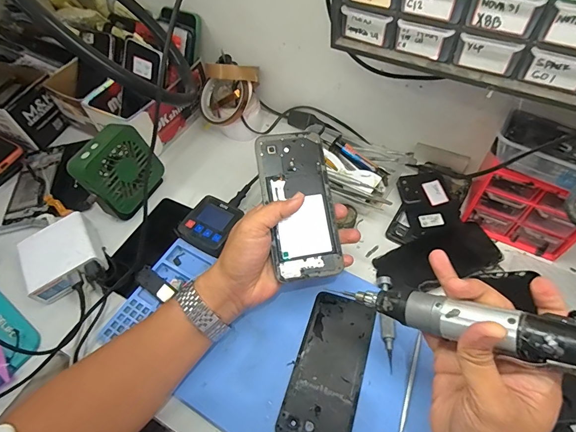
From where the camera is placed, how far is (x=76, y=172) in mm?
465

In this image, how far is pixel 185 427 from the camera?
38.8cm

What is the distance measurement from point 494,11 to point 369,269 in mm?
307

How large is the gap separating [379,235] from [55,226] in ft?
1.420

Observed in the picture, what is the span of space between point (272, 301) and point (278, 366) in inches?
2.98

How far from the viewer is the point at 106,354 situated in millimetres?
363

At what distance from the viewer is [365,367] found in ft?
1.318

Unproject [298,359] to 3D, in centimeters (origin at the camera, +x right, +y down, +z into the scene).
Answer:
(1.3, 16.1, 41.1)

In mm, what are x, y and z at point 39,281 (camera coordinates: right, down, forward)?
(-296, 78, 446)

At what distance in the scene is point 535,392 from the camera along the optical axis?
242 millimetres

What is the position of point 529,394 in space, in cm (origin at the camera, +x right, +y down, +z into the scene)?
(16.2, 11.9, 24.3)

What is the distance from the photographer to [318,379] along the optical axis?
397 millimetres

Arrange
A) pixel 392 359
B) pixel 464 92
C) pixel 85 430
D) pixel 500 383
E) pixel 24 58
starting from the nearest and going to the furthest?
1. pixel 500 383
2. pixel 85 430
3. pixel 392 359
4. pixel 464 92
5. pixel 24 58

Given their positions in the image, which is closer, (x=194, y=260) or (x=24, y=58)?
(x=194, y=260)

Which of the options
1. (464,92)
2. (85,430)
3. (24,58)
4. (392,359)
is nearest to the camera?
(85,430)

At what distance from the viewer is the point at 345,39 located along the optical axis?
360 millimetres

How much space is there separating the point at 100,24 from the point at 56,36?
0.090m

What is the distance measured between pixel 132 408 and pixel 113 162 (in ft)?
1.007

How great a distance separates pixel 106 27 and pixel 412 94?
20.06 inches

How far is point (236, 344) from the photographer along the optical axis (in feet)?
1.398

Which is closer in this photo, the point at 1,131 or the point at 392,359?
the point at 392,359

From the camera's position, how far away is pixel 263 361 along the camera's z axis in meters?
0.415
